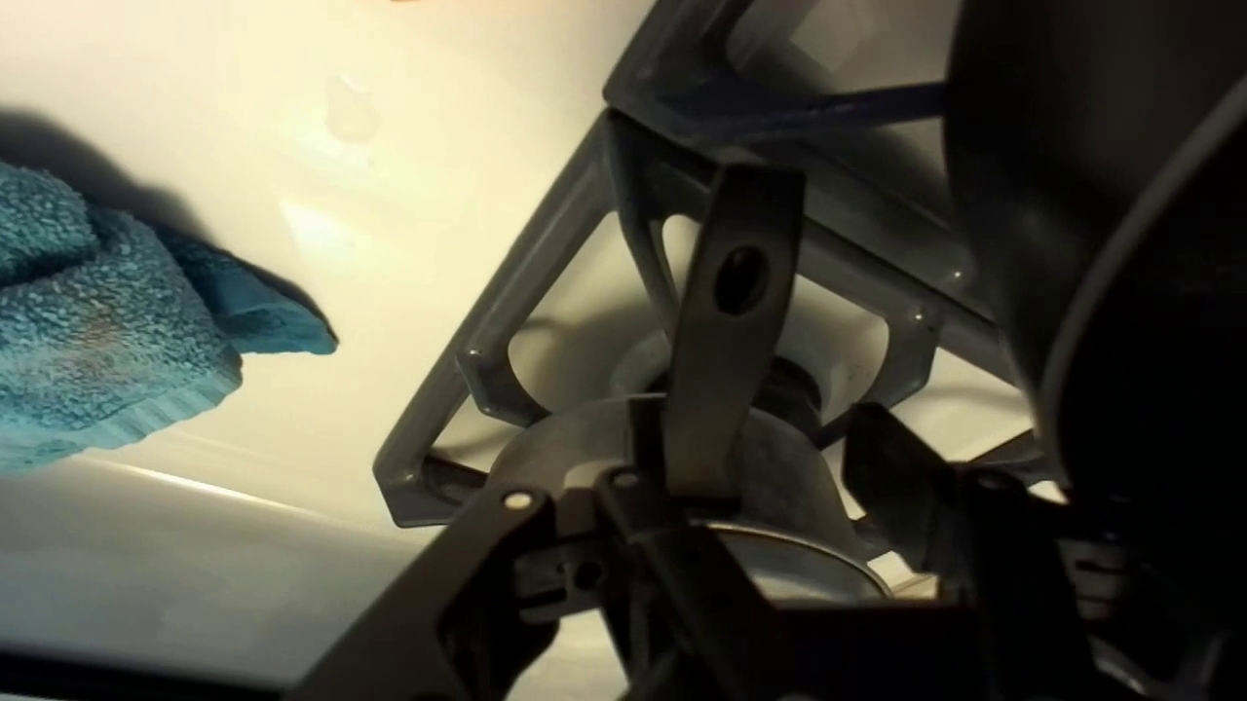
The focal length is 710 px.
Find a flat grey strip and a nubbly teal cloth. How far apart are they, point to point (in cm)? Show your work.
Flat grey strip: at (730, 342), depth ≈ 15.5 cm
Nubbly teal cloth: at (108, 332), depth ≈ 19.5 cm
Gap in the image plane ≈ 16.4 cm
Depth gap = 19.5 − 15.5 = 4.0 cm
Total distance = √(gap in the image plane² + depth gap²) = √(16.4² + 4.0²) = 16.9 cm
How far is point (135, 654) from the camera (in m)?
0.302
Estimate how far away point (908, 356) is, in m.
0.240
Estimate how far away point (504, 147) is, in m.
0.202
